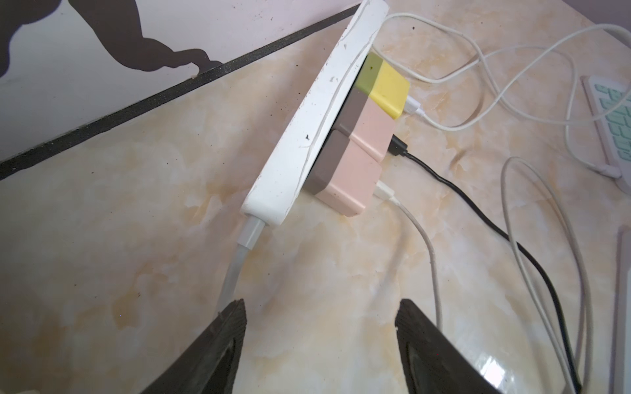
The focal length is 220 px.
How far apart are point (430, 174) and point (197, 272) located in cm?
19.4

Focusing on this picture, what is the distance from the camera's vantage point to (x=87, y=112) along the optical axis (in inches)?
7.10

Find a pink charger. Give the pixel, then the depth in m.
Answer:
(372,133), 0.165 m

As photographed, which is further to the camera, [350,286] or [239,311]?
[350,286]

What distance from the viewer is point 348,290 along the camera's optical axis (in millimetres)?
150

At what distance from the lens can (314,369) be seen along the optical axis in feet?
0.43

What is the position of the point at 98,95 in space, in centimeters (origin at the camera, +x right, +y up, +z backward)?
(-18.0, 7.2, -17.9)

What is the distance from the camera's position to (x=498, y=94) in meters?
0.23

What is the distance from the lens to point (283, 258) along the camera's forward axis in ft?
0.50

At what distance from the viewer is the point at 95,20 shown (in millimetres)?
154

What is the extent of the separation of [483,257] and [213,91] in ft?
0.84

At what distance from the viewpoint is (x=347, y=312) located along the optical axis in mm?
146

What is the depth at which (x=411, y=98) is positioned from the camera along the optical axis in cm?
20.4

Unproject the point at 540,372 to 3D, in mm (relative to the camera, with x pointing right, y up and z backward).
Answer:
(151, -116, -149)

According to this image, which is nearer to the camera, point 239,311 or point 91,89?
point 239,311

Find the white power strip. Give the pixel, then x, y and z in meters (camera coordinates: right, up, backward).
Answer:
[317,112], at (0.000, 0.048, -0.146)

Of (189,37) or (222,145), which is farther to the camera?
(189,37)

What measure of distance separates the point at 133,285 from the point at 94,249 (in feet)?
0.11

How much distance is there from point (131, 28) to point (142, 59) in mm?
22
